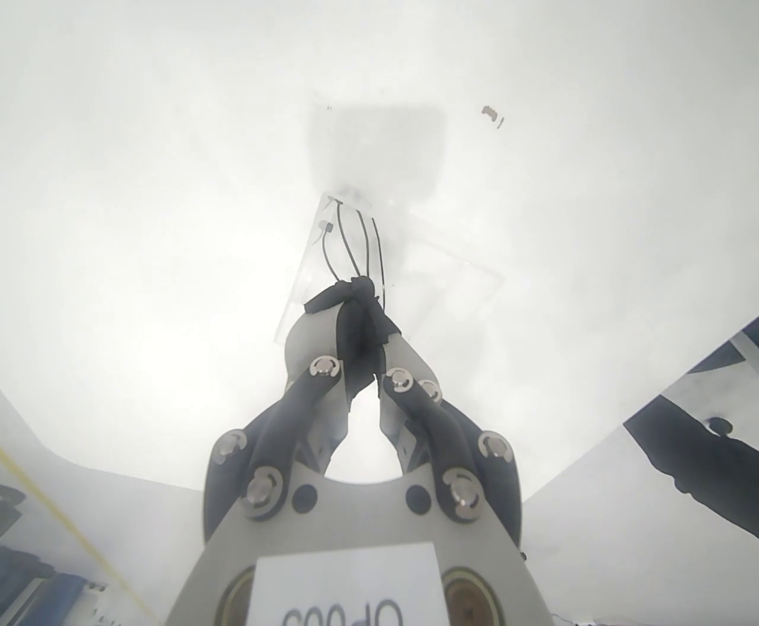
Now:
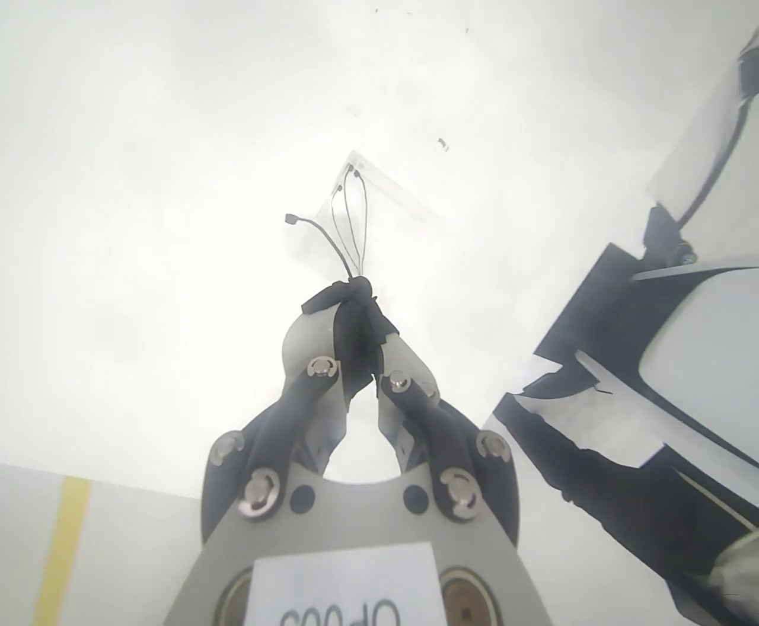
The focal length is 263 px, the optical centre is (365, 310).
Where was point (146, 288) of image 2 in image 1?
[161, 356]
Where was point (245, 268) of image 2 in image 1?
[243, 331]
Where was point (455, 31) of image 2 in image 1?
out of view
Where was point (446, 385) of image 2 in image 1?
[511, 432]
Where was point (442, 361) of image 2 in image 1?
[505, 410]
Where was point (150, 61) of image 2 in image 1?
[51, 112]
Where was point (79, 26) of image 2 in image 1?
out of view
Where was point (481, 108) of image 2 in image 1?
[576, 16]
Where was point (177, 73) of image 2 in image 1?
[85, 118]
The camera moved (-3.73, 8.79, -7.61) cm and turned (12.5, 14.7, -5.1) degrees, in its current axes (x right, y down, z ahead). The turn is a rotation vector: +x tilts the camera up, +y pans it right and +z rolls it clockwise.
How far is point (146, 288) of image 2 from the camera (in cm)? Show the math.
In image 1: (161, 356)
Lens distortion: small
Without the rotation = (161, 356) rotated by (-12.5, -14.7, 5.1) degrees = (-9, 414)
Shift in x = -9 - 146 = -155 px
Pixels from centre = -9 - 365 = -374 px
Depth = (focal length * move right - pixels from centre * move ahead) / shift = (263 * (-3.73) - (-374) * (-7.61)) / (-155) = (-980.99 - 2846.14) / (-155) = -3827.13 / (-155) = 24.7 cm
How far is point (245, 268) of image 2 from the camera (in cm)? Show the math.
In image 1: (243, 331)
Lens distortion: small
Without the rotation = (243, 331) rotated by (-12.5, -14.7, 5.1) degrees = (135, 383)
Shift in y = 383 - 268 = 115 px
Pixels from centre = 383 - 310 = 73 px
Depth = (focal length * move down - pixels from centre * move ahead) / shift = (263 * 8.79 - 73 * (-7.61)) / 115 = (2311.77 - (-555.53)) / 115 = 2867.3 / 115 = 24.9 cm
